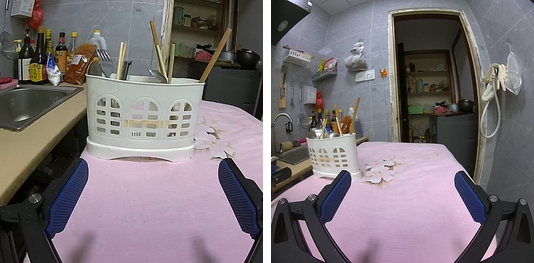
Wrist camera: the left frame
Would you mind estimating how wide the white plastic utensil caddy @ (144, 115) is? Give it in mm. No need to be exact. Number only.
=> 172
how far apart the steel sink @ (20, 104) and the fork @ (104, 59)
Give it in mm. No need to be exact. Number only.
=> 442
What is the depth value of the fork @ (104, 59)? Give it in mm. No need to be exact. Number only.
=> 810
